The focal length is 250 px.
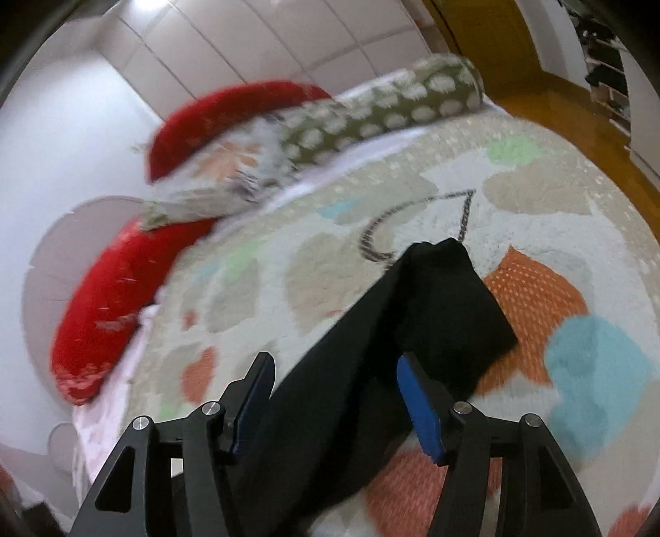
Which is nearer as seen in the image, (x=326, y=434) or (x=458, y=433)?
(x=458, y=433)

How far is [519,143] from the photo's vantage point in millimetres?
213

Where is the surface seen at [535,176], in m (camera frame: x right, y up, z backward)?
(0.212, 0.122, -0.180)

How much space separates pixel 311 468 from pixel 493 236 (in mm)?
223

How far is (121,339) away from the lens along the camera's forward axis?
1.824ft

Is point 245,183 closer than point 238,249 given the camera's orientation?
No

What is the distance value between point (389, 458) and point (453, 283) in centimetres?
12.9

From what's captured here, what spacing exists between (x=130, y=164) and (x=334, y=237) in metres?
2.04

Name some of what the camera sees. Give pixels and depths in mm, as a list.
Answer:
- black pants (412, 314): 168 mm

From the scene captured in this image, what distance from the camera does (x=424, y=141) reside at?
31.7 cm

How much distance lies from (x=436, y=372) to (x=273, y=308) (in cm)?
19.9

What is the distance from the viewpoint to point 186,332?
1.247 ft

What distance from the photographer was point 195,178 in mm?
491

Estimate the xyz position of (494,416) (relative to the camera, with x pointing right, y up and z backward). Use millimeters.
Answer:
(100, -76, -119)

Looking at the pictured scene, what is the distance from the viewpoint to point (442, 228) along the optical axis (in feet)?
0.71

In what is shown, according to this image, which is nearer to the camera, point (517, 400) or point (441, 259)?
point (517, 400)

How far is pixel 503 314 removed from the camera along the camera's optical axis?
0.14 metres

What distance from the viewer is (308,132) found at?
403 mm
